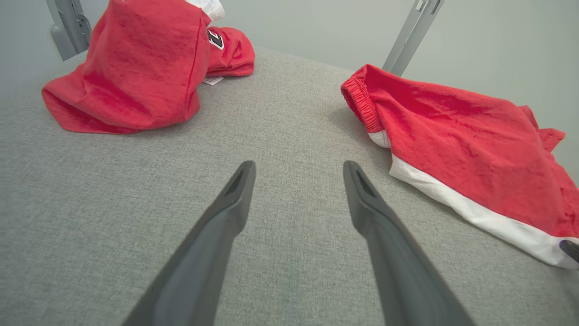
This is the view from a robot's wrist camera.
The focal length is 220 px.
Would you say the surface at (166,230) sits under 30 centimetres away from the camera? Yes
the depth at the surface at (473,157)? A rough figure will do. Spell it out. Twenty-one centimetres
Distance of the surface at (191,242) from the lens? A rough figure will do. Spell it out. Seven centimetres
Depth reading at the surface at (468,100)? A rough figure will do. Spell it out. Twenty-two centimetres
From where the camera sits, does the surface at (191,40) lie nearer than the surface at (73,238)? No
